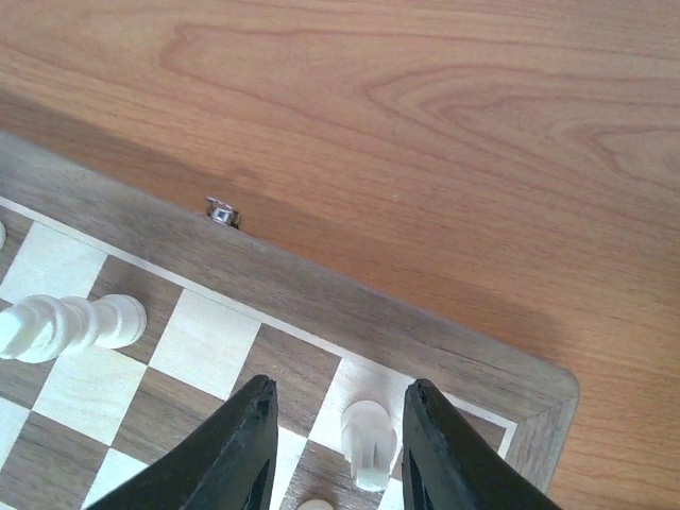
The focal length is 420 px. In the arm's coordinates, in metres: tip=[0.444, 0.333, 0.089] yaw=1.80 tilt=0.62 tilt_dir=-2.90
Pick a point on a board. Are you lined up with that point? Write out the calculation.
Board: at (319, 292)
Spot straight below the gripper: (347, 365)
Offset right in the picture ≈ -0.010 m
Offset up in the picture ≈ 0.025 m
Picture right, in the arm's axes = (cos(yaw), sin(yaw)) = (cos(1.80), sin(1.80)) = (-0.227, 0.974)
Picture up, in the arm's axes = (-sin(yaw), cos(yaw)) = (-0.974, -0.227)
Move = offset right × picture right + offset up × picture up = -0.010 × (-0.227, 0.974) + 0.025 × (-0.974, -0.227) = (-0.022, -0.015) m
New position = tip + move = (0.444, 0.333) + (-0.022, -0.015) = (0.422, 0.318) m
Length of the move = √((-0.022)² + (-0.015)²) = 0.027 m
Lined up (within 0.02 m)? 0.027 ≥ 0.02, so no
